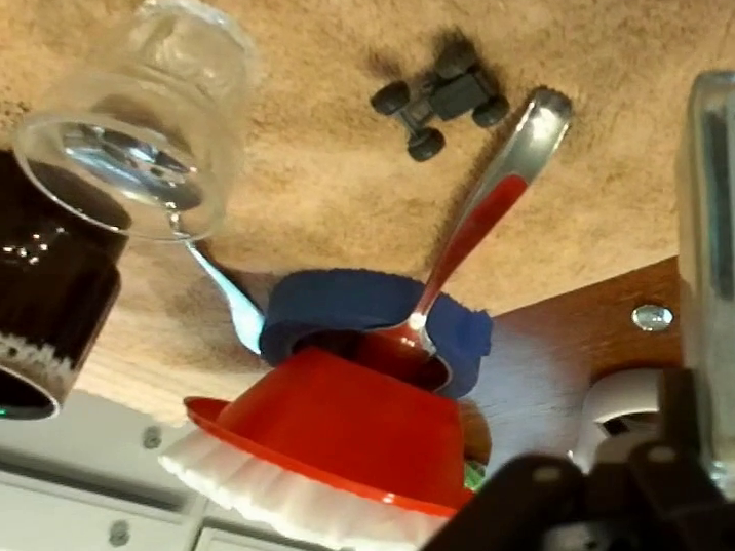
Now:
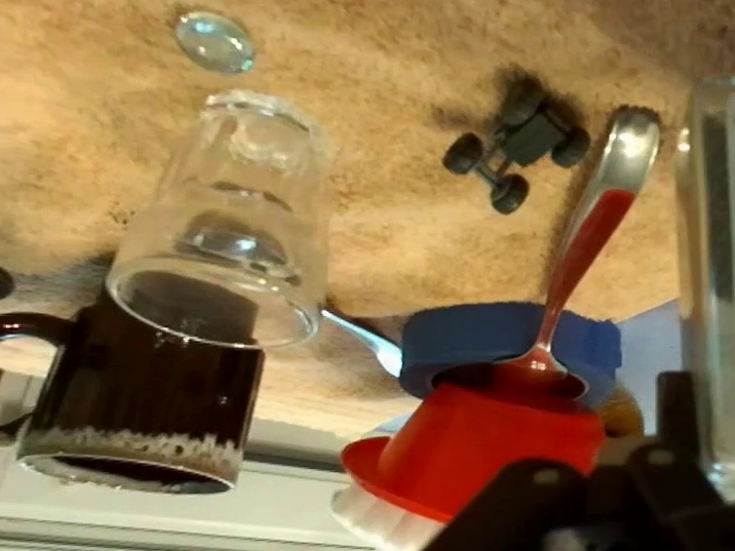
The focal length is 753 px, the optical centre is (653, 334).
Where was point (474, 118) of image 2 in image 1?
[406, 70]
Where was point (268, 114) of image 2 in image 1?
[209, 24]
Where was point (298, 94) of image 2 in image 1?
[243, 12]
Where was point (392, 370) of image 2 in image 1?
[247, 339]
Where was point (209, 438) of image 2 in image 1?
[48, 349]
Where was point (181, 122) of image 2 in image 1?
[113, 15]
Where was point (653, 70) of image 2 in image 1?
[575, 56]
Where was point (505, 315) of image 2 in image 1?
[385, 285]
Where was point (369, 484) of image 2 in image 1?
[213, 427]
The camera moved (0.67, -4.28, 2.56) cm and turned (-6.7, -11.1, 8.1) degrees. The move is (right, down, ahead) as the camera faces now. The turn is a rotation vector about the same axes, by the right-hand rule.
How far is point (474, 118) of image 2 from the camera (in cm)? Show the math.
In image 1: (406, 70)
Lens distortion: small
Without the rotation = (406, 70) rotated by (6.7, 11.1, -8.1) degrees = (512, 10)
Parallax in y = 10 - 118 = -108 px
Pixels from centre = 10 - 334 = -324 px
Depth = (focal length · move down - pixels from centre · move ahead) / parallax = (753 · (-4.28) - (-324) · 2.56) / (-108) = (-3222.84 - (-829.44)) / (-108) = -2393.4 / (-108) = 22.2 cm
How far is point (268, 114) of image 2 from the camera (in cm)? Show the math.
In image 1: (209, 24)
Lens distortion: small
Without the rotation = (209, 24) rotated by (6.7, 11.1, -8.1) degrees = (329, 5)
Parallax in y = 5 - 114 = -109 px
Pixels from centre = 5 - 334 = -329 px
Depth = (focal length · move down - pixels from centre · move ahead) / parallax = (753 · (-4.28) - (-329) · 2.56) / (-109) = (-3222.84 - (-842.24)) / (-109) = -2380.6 / (-109) = 21.8 cm
